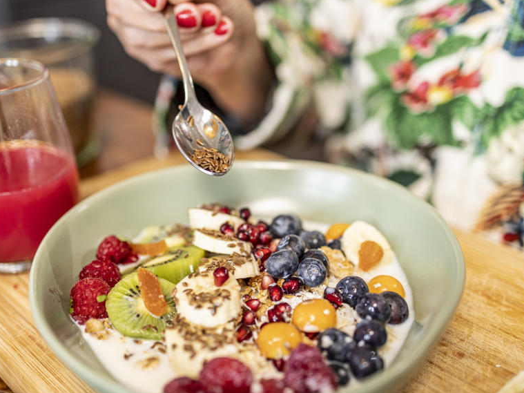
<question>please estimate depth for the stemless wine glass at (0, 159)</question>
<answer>35.9 centimeters</answer>
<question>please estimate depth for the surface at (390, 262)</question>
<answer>36.5 centimeters</answer>
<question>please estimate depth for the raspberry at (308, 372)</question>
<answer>27.3 centimeters</answer>
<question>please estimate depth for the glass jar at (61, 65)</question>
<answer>51.2 centimeters</answer>
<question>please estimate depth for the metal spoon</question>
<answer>38.7 centimeters</answer>
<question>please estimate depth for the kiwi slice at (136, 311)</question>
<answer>32.4 centimeters</answer>
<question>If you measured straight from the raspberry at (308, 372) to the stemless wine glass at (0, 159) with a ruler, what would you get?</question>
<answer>19.3 centimeters</answer>
